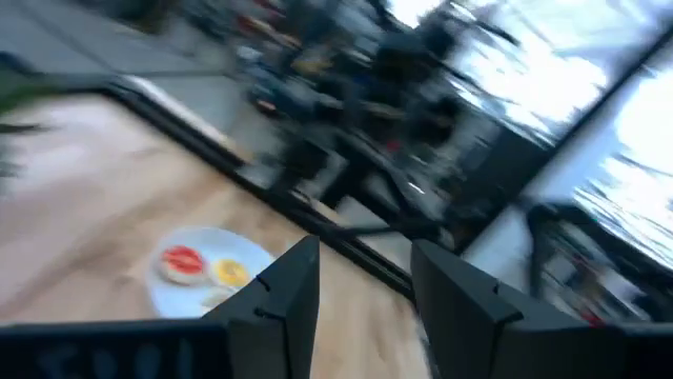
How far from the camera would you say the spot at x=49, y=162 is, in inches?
Maybe 17 in.
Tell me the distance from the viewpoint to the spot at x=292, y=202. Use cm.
Roughly 72 cm from the viewpoint.
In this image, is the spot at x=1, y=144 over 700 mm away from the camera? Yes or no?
No
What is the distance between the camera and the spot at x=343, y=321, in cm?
About 58 cm.
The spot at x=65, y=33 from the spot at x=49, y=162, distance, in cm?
roughly 281 cm
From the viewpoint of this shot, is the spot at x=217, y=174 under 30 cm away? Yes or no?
No
